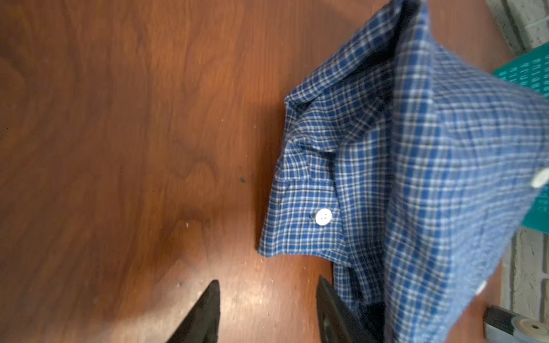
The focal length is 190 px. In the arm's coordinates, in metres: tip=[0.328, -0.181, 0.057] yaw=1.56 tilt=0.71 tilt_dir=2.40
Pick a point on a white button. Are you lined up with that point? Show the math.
White button: pixel (323, 217)
Going straight down, the gripper lands at: (238, 259)
Offset right in the picture ≈ 0.050 m
Offset up in the picture ≈ 0.027 m
Picture right, in the arm's axes = (cos(yaw), sin(yaw)) = (cos(1.56), sin(1.56)) = (0.011, 1.000)
Picture up, in the arm's axes = (-sin(yaw), cos(yaw)) = (-1.000, 0.011)
Move = offset right × picture right + offset up × picture up = 0.050 × (0.011, 1.000) + 0.027 × (-1.000, 0.011) = (-0.026, 0.050) m
Target = tip + move = (0.328, -0.181) + (-0.026, 0.050) = (0.302, -0.131) m
Length of the move = √((-0.026)² + 0.050²) = 0.056 m
Lined up (within 0.02 m)? 0.056 ≥ 0.02, so no
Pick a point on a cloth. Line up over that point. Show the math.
Cloth: pixel (416, 143)
Going straight down, the gripper lands at: (238, 259)
Offset right in the picture ≈ 0.050 m
Offset up in the picture ≈ 0.065 m
Picture right, in the arm's axes = (cos(yaw), sin(yaw)) = (cos(1.56), sin(1.56)) = (0.011, 1.000)
Picture up, in the arm's axes = (-sin(yaw), cos(yaw)) = (-1.000, 0.011)
Move = offset right × picture right + offset up × picture up = 0.050 × (0.011, 1.000) + 0.065 × (-1.000, 0.011) = (-0.064, 0.051) m
Target = tip + move = (0.328, -0.181) + (-0.064, 0.051) = (0.264, -0.130) m
Length of the move = √((-0.064)² + 0.051²) = 0.082 m
Already lined up (within 0.02 m)? 0.082 ≥ 0.02, so no
